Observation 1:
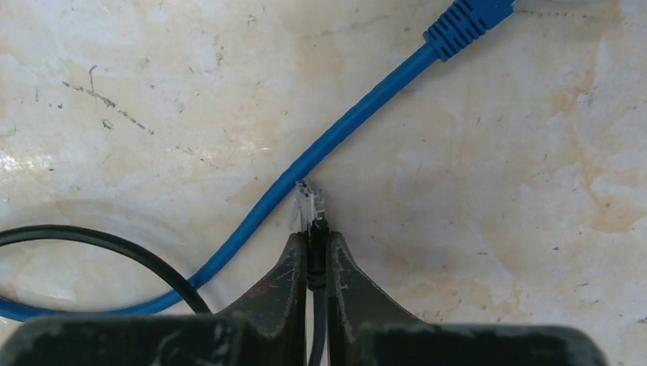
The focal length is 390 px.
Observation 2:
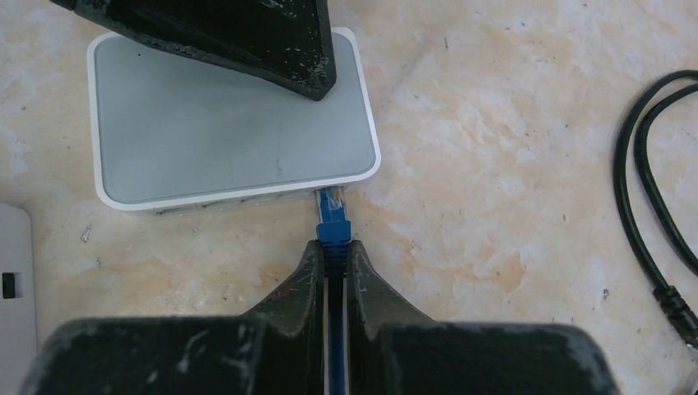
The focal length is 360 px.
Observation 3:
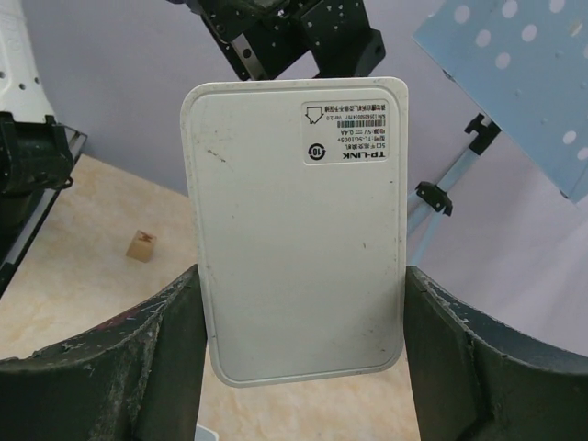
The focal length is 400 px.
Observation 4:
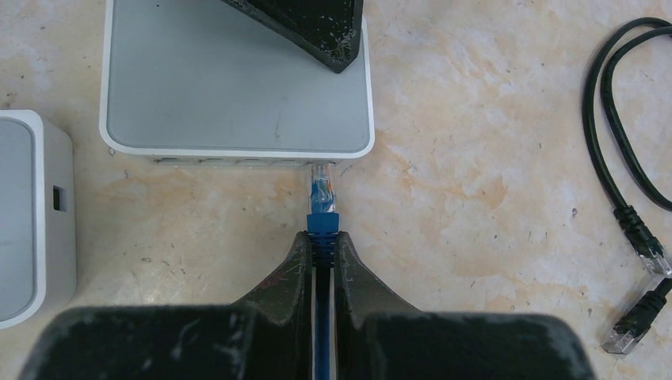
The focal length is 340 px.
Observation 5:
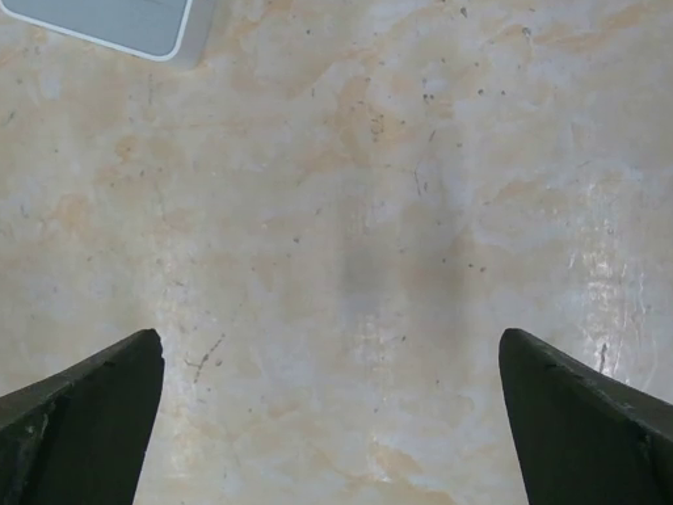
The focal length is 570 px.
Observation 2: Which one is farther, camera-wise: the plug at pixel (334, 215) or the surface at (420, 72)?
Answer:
surface at (420, 72)
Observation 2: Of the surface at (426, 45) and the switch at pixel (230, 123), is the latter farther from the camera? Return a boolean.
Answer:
false
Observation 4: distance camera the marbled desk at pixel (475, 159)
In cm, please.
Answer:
19
